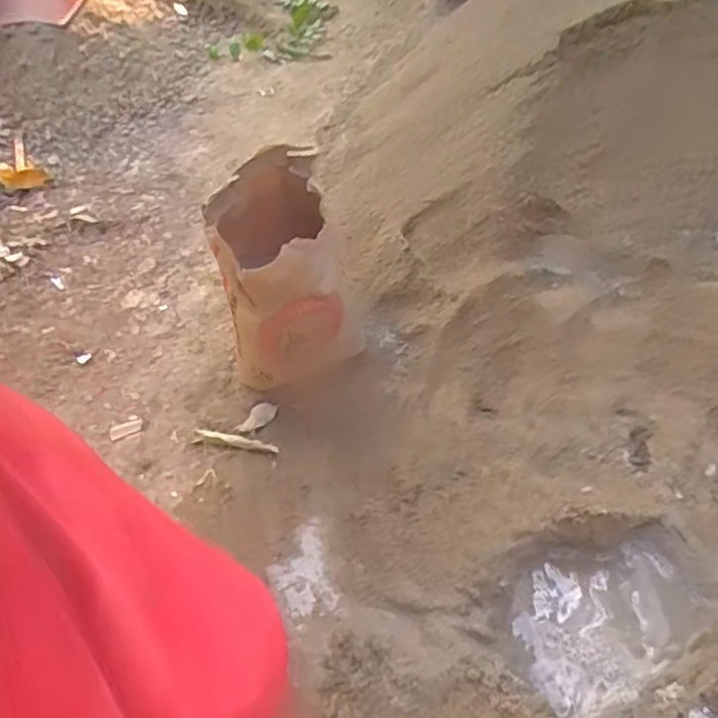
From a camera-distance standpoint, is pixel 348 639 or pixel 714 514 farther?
pixel 714 514

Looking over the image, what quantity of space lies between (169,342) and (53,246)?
0.62 metres

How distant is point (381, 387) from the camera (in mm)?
1821

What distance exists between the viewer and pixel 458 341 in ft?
6.17

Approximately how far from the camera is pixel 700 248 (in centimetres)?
188.0

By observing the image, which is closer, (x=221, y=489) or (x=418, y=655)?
(x=418, y=655)

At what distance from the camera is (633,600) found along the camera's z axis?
1.36 meters

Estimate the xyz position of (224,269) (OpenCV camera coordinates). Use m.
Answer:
(-0.303, -0.202, 1.497)

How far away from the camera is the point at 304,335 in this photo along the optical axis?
1609 mm

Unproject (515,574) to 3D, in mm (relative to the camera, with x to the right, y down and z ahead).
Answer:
(315, 435, 1339)

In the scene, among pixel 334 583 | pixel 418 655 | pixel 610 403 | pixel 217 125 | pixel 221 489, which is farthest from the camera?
pixel 217 125

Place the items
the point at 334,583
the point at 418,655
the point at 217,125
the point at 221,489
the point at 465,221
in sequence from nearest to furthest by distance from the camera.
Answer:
the point at 418,655
the point at 334,583
the point at 221,489
the point at 465,221
the point at 217,125

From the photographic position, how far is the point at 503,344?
186.3cm

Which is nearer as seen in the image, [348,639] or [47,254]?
[348,639]

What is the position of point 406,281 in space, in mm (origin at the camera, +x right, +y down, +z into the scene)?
(144, -238, 2025)

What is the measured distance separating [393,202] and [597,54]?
787 millimetres

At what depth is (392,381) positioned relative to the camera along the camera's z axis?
1.84 m

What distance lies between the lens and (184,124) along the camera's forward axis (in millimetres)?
2730

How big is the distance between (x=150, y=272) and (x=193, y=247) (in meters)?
0.17

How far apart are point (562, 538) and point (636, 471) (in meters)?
0.37

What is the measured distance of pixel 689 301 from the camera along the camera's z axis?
1848 millimetres

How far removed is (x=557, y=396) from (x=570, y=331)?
0.19 meters

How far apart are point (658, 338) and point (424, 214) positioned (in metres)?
0.78
